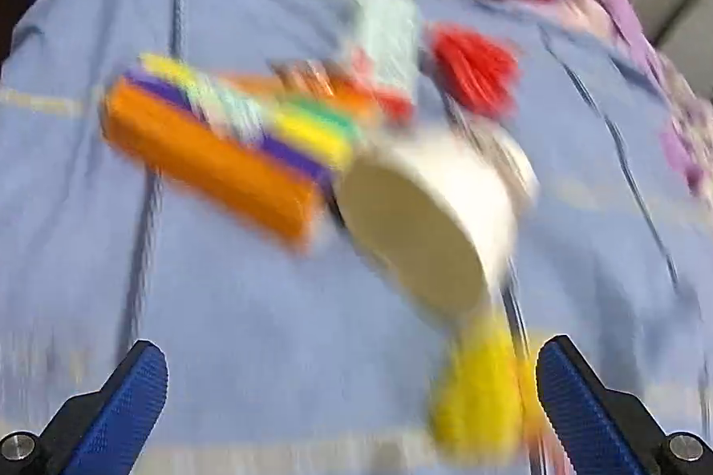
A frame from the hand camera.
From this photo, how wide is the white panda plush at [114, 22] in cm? Not visible.
Point to a red wrapper. [476, 70]
Locate a white cup with one point. [432, 218]
Locate a yellow wrapper and estimate the distance from the camera (cm). [476, 401], 15.9 centimetres
